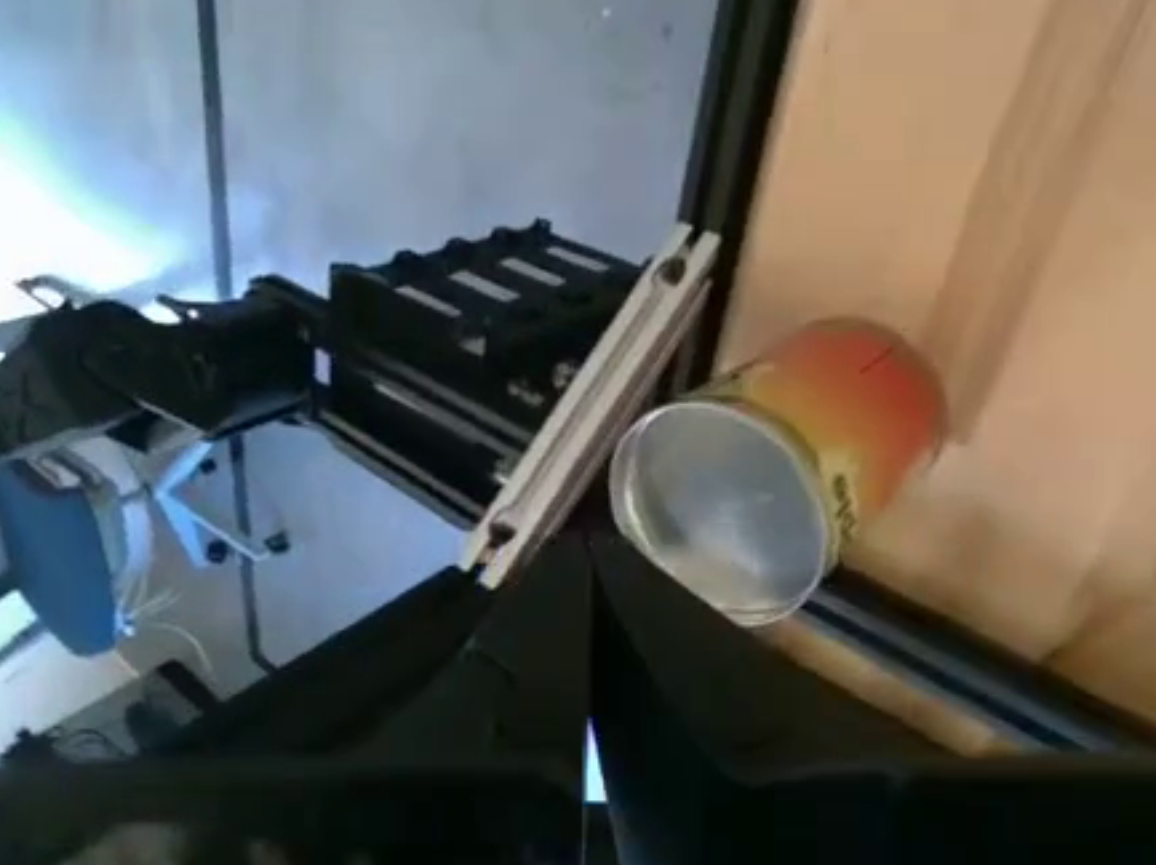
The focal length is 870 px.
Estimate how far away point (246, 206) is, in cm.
194.0
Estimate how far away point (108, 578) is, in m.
1.916
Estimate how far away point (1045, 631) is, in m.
0.282
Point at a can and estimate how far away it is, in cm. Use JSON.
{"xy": [764, 465], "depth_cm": 22.1}
